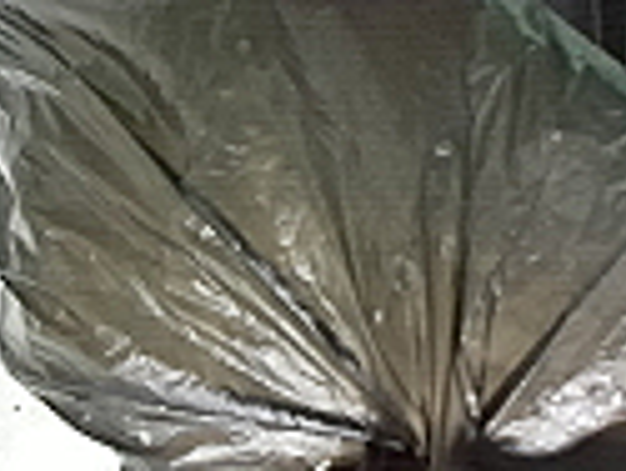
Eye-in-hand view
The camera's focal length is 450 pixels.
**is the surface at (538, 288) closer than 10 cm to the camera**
No.

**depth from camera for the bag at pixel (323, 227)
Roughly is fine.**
13 cm.

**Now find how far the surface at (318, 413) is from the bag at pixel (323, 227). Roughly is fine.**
5 cm.

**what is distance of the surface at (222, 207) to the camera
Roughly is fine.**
13 cm.

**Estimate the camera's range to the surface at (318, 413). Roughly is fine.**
13 cm.

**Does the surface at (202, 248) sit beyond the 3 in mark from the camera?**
Yes.

